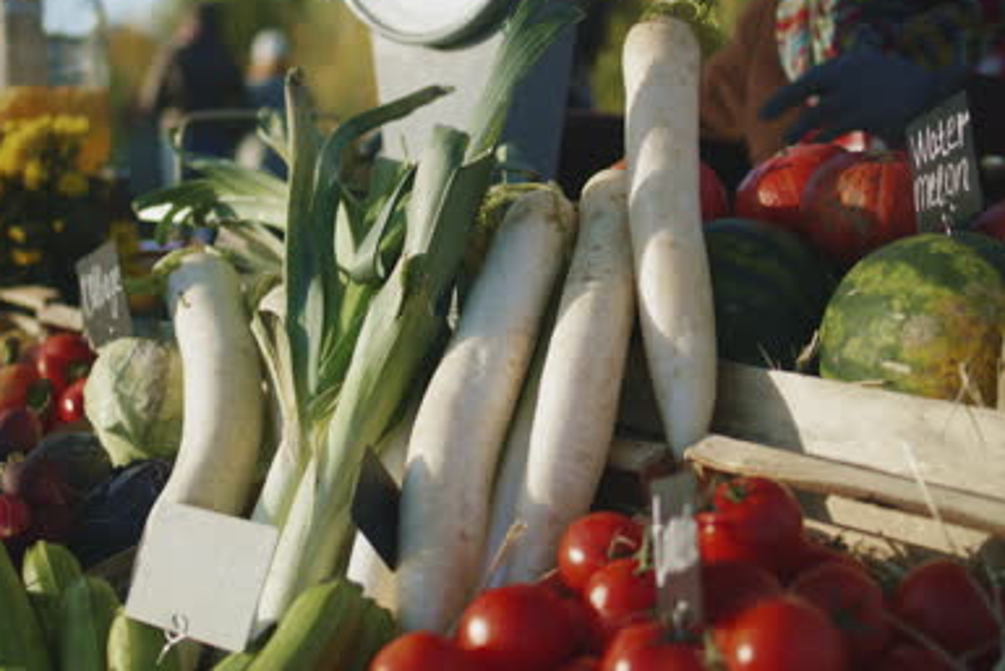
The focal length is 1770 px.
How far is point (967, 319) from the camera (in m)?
1.32
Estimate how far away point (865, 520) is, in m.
1.32
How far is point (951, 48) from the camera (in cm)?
228.3
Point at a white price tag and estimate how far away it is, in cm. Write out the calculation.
Position in the image: (677, 549)
Edge pixels: (672, 476), (682, 625)
Size in the image = sqrt((682 - 672)^2 + (625 - 476)^2) = 149 px
True size: about 9.4 cm
Depth = focal length * true size / size in the image = 1770 * 9.4 / 149 = 111.7 cm
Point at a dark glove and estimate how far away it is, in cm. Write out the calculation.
Position in the image: (862, 95)
Edge pixels: (760, 110), (964, 79)
Size in the image = sqrt((964 - 760)^2 + (110 - 79)^2) = 206 px
True size: about 23.8 cm
Depth = focal length * true size / size in the image = 1770 * 23.8 / 206 = 204.5 cm
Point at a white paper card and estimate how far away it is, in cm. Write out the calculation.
Position in the image: (202, 575)
Edge pixels: (126, 599), (272, 557)
Size in the image = sqrt((272 - 126)^2 + (599 - 557)^2) = 152 px
True size: about 11.3 cm
Depth = focal length * true size / size in the image = 1770 * 11.3 / 152 = 131.6 cm
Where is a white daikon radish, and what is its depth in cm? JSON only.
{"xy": [669, 220], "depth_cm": 142.4}
